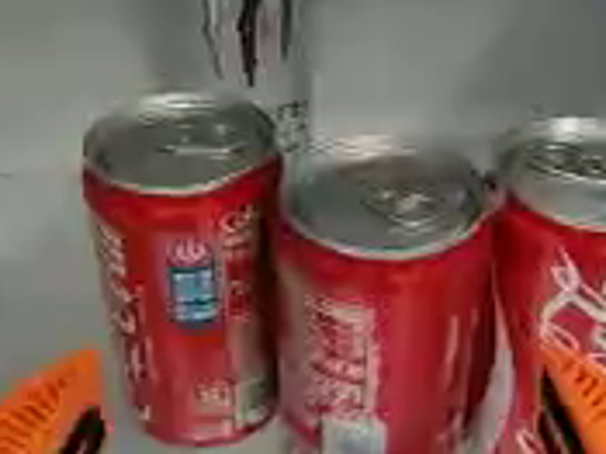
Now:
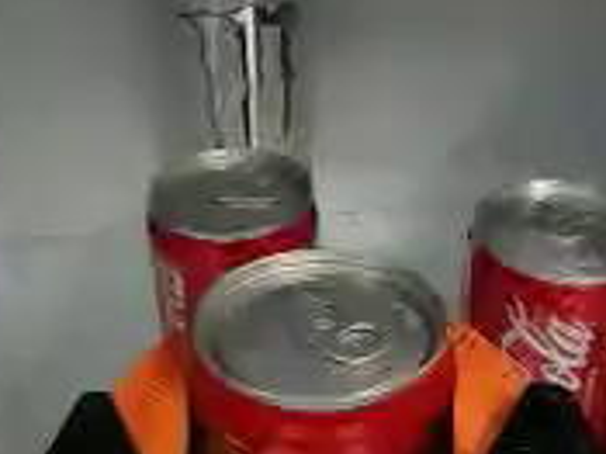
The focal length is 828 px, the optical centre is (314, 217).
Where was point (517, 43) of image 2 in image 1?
out of view
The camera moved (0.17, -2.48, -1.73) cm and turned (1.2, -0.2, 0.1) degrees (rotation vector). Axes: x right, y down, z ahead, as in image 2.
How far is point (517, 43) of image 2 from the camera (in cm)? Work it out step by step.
Same point in image 1: out of view, so can't triangulate
Depth by eye ≈ 43.2 cm
